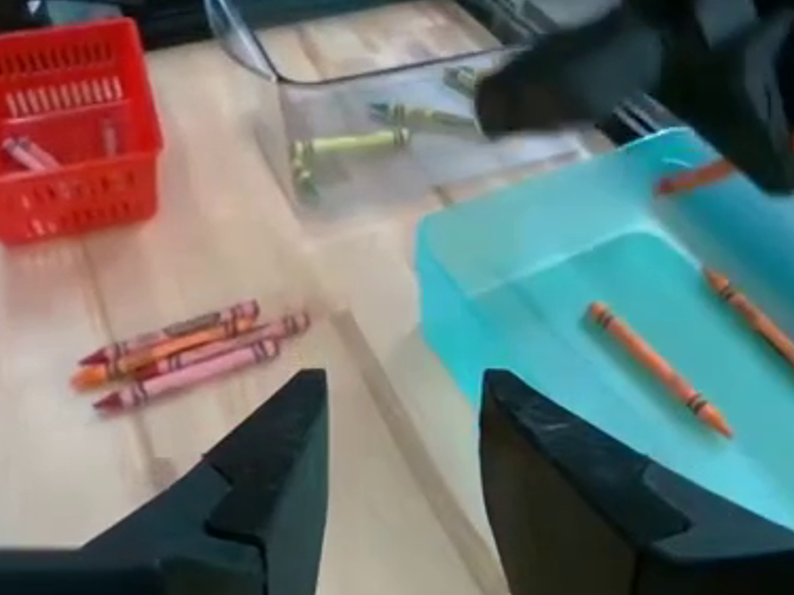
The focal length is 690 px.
What is the current distance between the fingertips and the red basket at (58,128)? I need it in cm.
Answer:
42.9 cm
